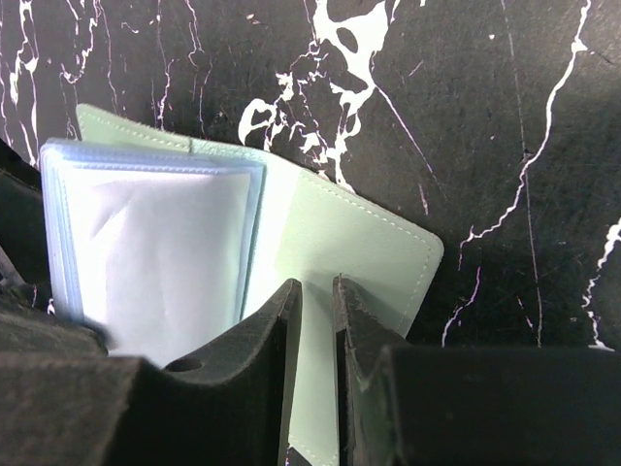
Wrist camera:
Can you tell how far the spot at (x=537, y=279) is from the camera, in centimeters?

11.2 cm

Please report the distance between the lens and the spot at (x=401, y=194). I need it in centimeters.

13.2 cm

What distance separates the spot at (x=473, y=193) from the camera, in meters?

0.118 m

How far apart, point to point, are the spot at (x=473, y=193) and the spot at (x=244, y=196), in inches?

3.3 in

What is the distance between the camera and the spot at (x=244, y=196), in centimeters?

16.1 cm

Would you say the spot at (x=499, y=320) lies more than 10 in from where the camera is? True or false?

False

